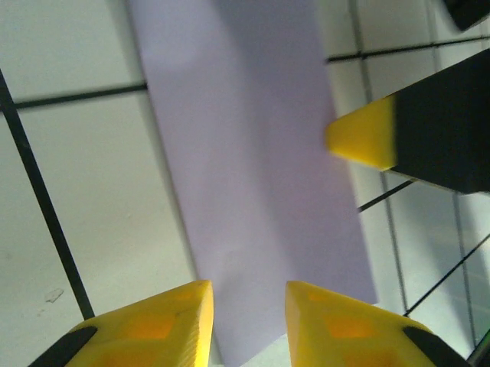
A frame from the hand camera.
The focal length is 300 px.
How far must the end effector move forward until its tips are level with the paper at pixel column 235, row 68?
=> 0.094 m.
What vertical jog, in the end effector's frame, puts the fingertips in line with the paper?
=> Up: 0.057 m.
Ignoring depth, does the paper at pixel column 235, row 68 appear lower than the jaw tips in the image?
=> No.
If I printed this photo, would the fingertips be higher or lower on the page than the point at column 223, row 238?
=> Lower.
